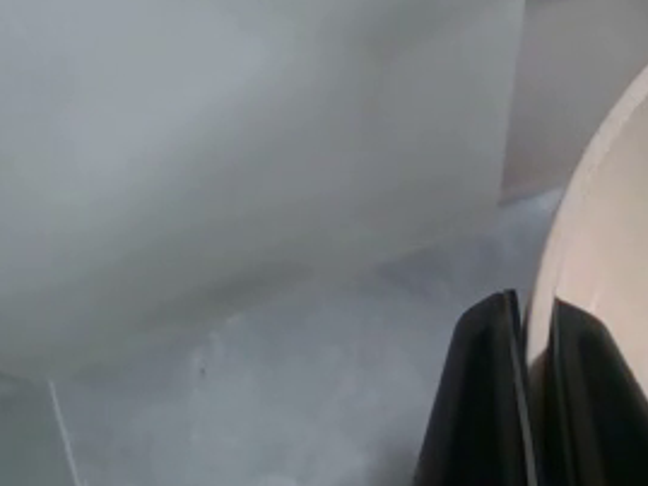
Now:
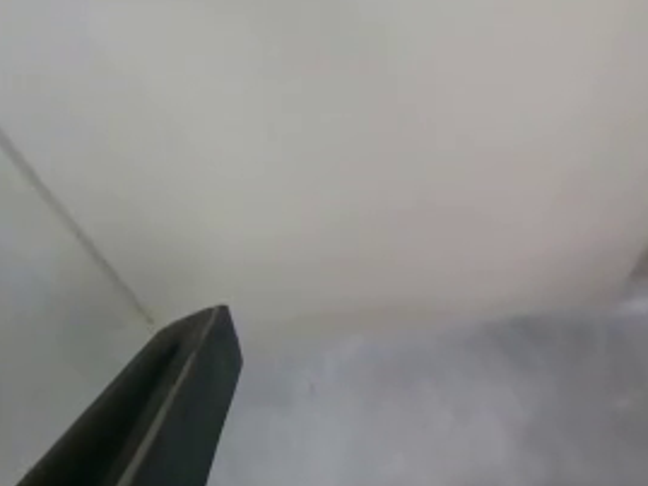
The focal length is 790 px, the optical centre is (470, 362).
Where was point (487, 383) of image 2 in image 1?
[391, 325]
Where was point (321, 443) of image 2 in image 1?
[222, 428]
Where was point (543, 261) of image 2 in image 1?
[384, 201]
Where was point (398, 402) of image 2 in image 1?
[296, 366]
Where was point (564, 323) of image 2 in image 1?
[468, 237]
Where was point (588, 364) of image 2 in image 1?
[502, 279]
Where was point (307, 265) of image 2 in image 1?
[91, 279]
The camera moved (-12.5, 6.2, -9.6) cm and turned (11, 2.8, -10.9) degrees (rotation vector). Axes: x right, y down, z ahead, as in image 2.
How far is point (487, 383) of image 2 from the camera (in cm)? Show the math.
Match in image 1: (391, 325)
Lens distortion: small
With the camera's turn undone = (391, 325) rotated by (-11, -2.8, 10.9) degrees = (345, 459)
Parallax in x = 345 - 487 = -142 px
Pixels from centre = 345 - 470 = -125 px
Depth = (focal length * move right - pixels from centre * move ahead) / parallax = (790 * (-12.5) - (-125) * (-9.6)) / (-142) = (-9875 - 1200) / (-142) = -11075 / (-142) = 78.0 cm
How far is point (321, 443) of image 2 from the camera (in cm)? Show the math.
Match in image 1: (222, 428)
Lens distortion: small
With the camera's turn undone = (222, 428) rotated by (-11, -2.8, 10.9) degrees = (148, 532)
Parallax in x = 148 - 321 = -173 px
Pixels from centre = 148 - 470 = -322 px
Depth = (focal length * move right - pixels from centre * move ahead) / parallax = (790 * (-12.5) - (-322) * (-9.6)) / (-173) = (-9875 - 3091.2) / (-173) = -12966.2 / (-173) = 74.9 cm
